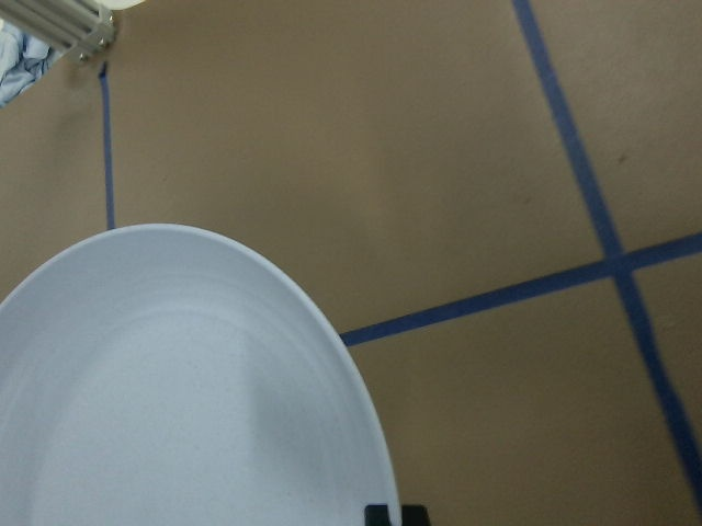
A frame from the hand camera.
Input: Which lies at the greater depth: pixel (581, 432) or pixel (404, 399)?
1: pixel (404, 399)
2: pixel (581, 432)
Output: 1
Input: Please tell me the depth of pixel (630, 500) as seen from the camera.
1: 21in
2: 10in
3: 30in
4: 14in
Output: 2
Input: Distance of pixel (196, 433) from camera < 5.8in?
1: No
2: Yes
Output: 1
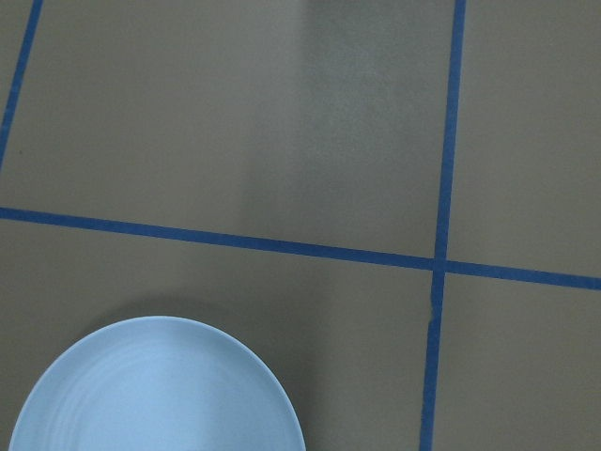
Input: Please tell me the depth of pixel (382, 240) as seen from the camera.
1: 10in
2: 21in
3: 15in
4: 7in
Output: 3
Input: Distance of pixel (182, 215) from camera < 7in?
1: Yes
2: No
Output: 2
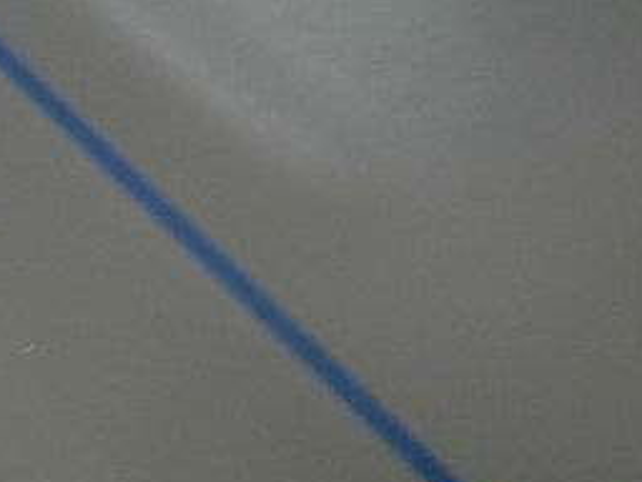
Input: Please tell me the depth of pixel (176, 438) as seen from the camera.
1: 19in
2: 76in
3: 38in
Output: 1
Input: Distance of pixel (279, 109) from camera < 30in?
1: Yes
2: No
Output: 1
